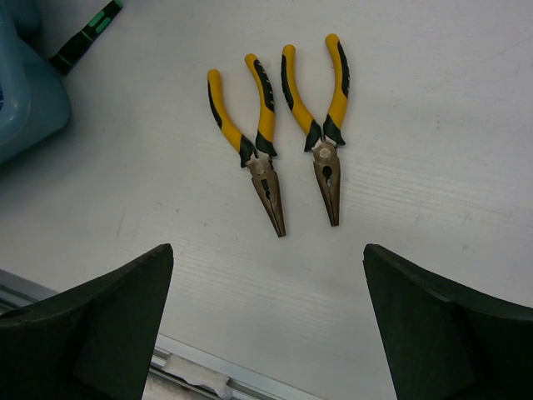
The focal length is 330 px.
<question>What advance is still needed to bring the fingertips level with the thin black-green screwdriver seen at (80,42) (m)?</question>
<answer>0.280 metres</answer>
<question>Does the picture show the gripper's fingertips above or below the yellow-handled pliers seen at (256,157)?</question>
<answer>below</answer>
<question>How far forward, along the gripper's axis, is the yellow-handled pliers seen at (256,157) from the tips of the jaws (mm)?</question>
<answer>136 millimetres</answer>
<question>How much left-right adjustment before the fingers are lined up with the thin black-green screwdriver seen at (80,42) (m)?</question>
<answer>left: 0.200 metres</answer>
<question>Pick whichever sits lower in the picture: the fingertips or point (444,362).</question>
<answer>point (444,362)</answer>
